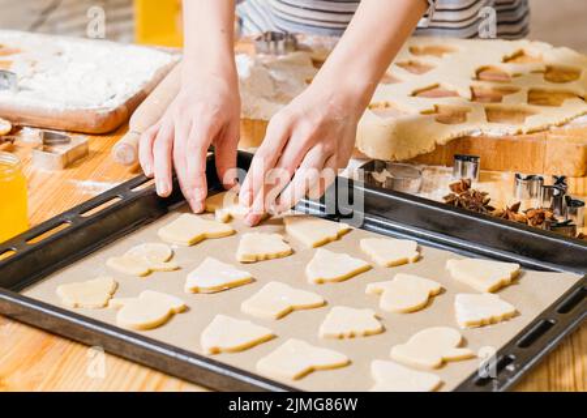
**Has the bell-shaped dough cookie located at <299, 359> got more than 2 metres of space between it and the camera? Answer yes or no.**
no

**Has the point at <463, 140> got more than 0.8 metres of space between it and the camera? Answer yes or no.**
yes

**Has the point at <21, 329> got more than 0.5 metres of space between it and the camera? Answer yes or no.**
yes

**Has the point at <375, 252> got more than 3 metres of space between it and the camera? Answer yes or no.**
no

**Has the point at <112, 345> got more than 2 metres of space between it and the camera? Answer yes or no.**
no

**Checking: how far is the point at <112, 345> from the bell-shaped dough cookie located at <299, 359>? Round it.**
~0.13 metres

